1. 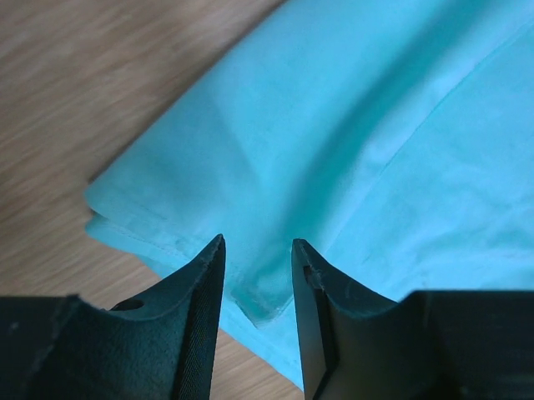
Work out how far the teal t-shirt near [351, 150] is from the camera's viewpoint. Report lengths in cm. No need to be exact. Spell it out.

Nineteen centimetres.

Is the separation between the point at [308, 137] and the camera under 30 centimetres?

Yes.

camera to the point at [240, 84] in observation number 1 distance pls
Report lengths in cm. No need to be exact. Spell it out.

Seventeen centimetres.

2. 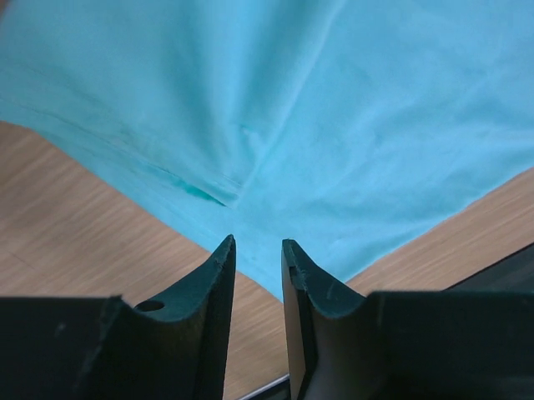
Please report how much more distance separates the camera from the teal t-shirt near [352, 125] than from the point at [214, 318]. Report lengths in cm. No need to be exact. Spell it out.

Fourteen centimetres.

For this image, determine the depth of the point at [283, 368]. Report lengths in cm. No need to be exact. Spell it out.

Forty centimetres.

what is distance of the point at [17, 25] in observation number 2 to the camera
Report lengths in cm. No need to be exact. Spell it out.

Fourteen centimetres.

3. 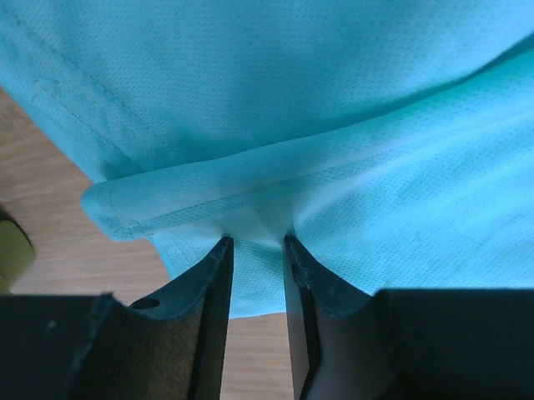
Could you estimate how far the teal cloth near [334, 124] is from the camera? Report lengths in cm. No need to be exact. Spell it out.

Eleven centimetres.

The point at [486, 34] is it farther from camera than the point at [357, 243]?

No.

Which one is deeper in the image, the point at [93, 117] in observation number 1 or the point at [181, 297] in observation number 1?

The point at [93, 117] in observation number 1.

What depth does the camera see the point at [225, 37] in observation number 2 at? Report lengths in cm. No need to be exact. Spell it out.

Seventeen centimetres.

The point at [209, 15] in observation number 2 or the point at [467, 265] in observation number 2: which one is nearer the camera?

The point at [209, 15] in observation number 2.

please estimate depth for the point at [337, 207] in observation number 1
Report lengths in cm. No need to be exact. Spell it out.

Twenty centimetres.

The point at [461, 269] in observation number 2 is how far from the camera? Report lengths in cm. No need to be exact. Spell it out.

Thirty-six centimetres.

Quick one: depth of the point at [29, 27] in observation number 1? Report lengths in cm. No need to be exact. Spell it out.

Fourteen centimetres.

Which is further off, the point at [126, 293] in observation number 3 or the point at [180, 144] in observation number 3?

The point at [126, 293] in observation number 3.

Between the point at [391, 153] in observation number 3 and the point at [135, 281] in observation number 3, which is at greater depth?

The point at [135, 281] in observation number 3.

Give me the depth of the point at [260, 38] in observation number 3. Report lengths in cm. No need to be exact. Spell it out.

Ten centimetres.

